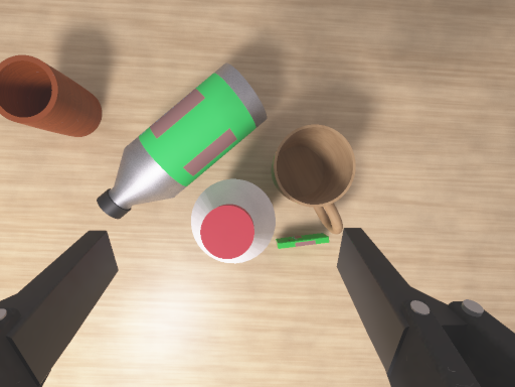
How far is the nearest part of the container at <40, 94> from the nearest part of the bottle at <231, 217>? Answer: 0.16 meters.
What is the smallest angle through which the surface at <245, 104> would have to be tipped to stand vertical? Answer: 60°.
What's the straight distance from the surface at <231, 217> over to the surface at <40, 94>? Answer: 0.27 meters.
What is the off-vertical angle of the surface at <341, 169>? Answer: 2°.
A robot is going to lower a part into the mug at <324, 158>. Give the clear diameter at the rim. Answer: 0.07 meters.
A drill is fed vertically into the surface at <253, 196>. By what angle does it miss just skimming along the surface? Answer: 31°.
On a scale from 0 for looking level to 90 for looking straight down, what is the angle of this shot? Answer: 88°.
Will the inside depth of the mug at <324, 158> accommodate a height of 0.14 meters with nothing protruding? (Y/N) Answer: N.
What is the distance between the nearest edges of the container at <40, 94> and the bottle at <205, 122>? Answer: 0.06 meters.
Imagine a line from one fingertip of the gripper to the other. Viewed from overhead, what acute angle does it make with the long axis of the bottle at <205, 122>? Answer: 40°.
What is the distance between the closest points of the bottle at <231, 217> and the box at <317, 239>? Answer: 0.02 meters.
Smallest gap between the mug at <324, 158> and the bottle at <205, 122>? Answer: 0.03 meters.
